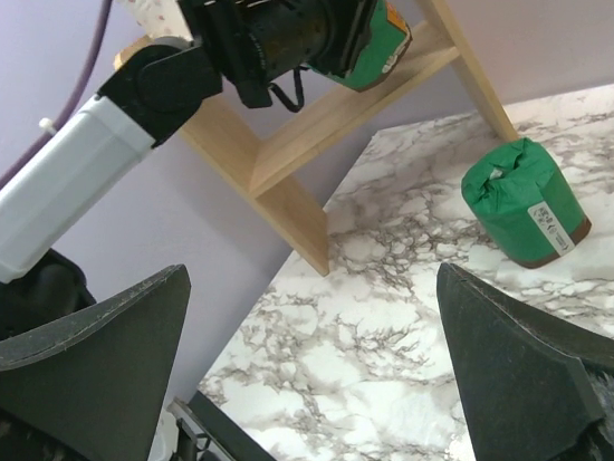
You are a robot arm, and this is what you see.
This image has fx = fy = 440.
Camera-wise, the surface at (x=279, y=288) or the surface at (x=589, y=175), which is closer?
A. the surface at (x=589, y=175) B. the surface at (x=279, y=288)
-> A
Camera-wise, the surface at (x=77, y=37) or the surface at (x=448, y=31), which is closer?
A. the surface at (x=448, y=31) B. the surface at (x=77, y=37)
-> A
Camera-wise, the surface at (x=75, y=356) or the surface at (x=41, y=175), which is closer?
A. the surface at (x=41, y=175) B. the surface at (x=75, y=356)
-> B
